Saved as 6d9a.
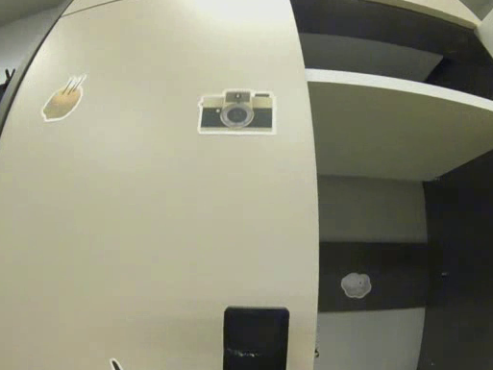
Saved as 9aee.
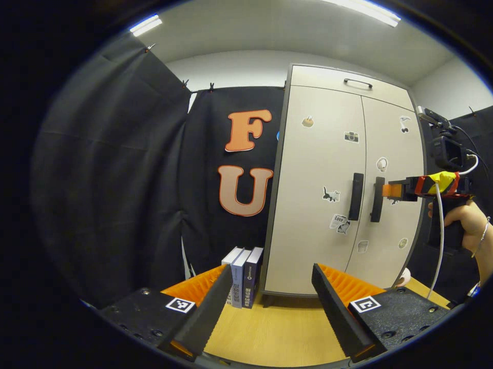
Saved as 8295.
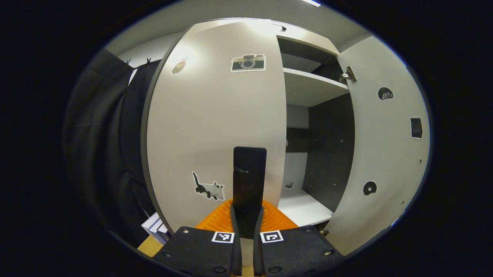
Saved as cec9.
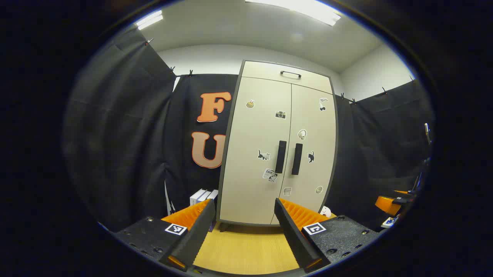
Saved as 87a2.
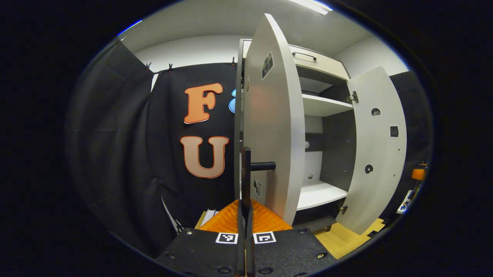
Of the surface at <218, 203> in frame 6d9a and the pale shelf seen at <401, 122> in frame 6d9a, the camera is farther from the pale shelf seen at <401, 122> in frame 6d9a.
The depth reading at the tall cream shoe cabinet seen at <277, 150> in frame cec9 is 0.51 m.
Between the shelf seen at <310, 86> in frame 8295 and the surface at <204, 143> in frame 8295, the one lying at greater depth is the shelf seen at <310, 86> in frame 8295.
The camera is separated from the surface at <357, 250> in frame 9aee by 0.39 m.
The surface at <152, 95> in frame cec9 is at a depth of 0.68 m.
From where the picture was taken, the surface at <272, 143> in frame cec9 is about 0.51 m away.
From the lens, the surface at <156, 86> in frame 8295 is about 0.18 m away.
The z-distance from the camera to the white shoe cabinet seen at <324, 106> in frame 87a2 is 0.42 m.
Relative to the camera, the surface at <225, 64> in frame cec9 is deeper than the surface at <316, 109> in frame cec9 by 0.60 m.
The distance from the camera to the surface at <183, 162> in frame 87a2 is 0.77 m.
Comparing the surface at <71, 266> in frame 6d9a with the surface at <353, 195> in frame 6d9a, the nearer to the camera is the surface at <71, 266> in frame 6d9a.
